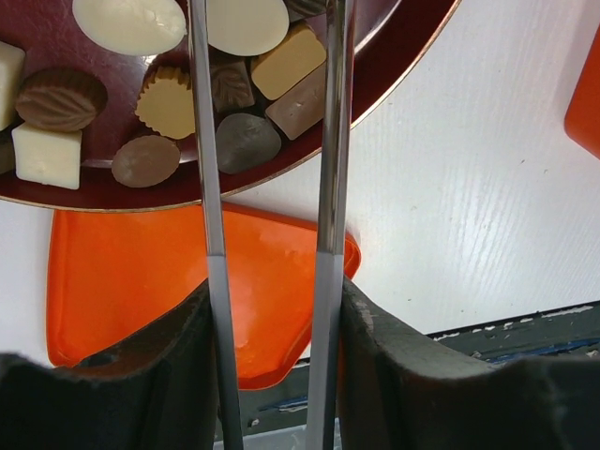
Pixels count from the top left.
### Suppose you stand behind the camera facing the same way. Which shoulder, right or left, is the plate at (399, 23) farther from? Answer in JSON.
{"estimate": "left"}

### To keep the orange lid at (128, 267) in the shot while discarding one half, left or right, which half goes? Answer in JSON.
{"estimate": "right"}

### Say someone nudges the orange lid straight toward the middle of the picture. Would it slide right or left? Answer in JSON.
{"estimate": "right"}

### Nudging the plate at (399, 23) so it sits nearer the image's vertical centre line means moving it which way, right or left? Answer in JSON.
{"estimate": "left"}

